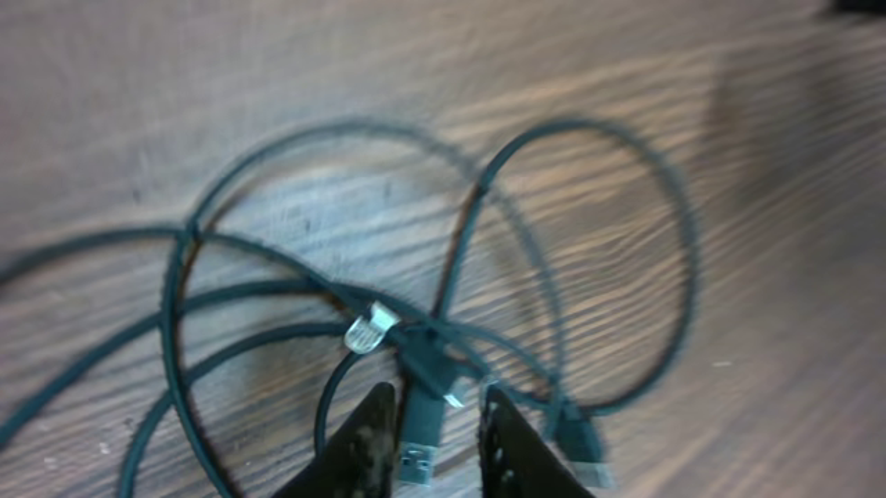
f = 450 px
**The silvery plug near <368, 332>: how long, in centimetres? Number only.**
1.7

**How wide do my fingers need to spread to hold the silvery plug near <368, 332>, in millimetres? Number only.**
10

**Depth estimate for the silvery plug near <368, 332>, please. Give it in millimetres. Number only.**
140

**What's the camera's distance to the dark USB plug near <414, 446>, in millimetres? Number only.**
142

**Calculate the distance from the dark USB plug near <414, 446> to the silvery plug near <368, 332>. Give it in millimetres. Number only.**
39

